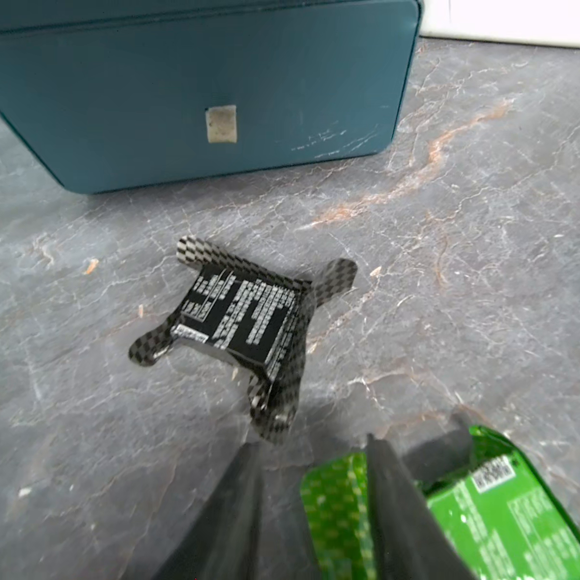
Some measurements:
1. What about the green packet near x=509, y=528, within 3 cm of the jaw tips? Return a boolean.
False
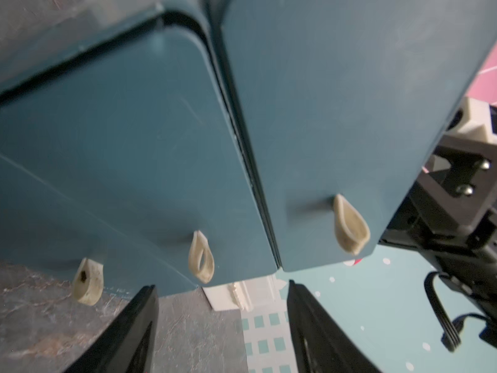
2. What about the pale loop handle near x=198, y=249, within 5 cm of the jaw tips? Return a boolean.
True
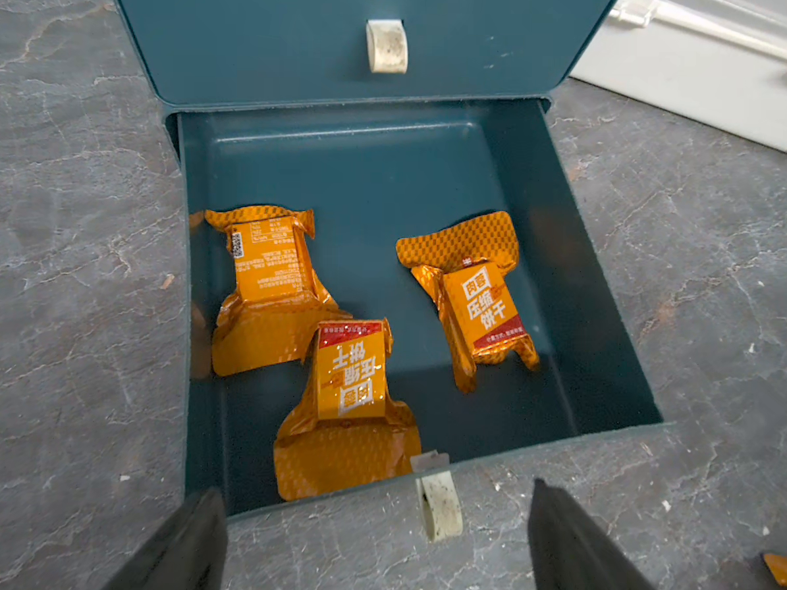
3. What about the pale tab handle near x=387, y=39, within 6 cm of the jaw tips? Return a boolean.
False
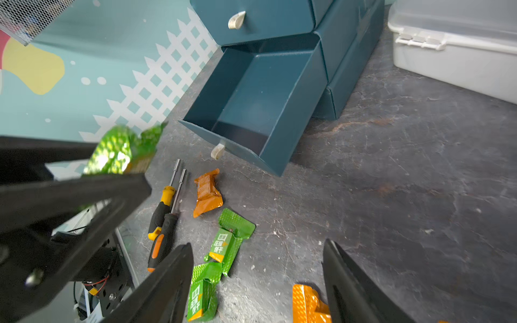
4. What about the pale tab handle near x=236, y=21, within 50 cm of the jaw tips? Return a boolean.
True
